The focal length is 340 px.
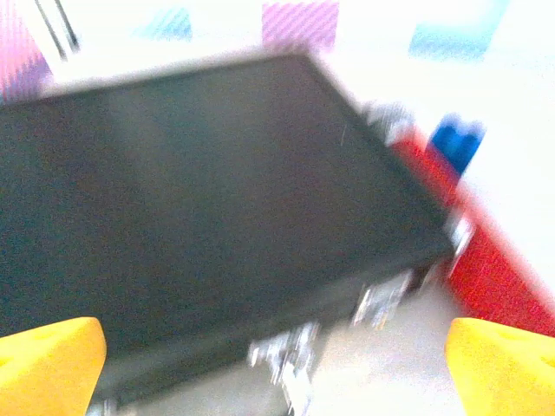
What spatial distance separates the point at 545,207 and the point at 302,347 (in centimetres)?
22.5

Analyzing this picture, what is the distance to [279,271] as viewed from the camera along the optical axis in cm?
14.6

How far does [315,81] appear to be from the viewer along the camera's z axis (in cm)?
23.8

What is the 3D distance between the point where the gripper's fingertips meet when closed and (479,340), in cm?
5.0

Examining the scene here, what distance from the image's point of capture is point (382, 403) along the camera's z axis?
17.2 cm

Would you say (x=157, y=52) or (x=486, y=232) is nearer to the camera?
(x=486, y=232)

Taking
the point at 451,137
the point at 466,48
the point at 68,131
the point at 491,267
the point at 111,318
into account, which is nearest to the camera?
the point at 111,318

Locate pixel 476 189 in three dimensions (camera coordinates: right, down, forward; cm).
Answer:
(16.1, -1.6, 26.6)

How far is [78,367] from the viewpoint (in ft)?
0.272

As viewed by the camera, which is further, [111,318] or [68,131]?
[68,131]

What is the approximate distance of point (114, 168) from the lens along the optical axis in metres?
0.183

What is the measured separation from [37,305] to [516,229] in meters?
0.291

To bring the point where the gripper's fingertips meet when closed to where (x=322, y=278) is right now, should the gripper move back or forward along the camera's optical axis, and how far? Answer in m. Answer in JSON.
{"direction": "forward", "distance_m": 0.054}

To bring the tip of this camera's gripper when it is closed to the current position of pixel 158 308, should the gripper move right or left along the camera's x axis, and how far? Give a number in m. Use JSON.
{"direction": "left", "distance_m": 0.047}

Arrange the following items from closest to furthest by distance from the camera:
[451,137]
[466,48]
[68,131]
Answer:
[68,131] < [451,137] < [466,48]

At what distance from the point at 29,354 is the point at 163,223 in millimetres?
94

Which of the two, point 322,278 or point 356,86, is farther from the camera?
point 356,86

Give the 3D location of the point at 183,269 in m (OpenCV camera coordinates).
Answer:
(-0.038, 0.026, 0.146)

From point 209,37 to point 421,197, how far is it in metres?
0.358

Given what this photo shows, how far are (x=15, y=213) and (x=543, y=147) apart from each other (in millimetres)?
392

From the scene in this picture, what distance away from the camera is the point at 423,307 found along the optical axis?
204 millimetres

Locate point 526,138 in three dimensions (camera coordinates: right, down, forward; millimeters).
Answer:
(231, -65, 306)

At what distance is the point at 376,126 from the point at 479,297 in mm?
113

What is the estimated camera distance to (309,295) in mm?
144

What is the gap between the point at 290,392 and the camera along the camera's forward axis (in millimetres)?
155

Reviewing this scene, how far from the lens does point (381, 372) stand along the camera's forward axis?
18.1cm

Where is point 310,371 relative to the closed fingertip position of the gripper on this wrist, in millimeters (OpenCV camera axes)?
(19, 52, 88)
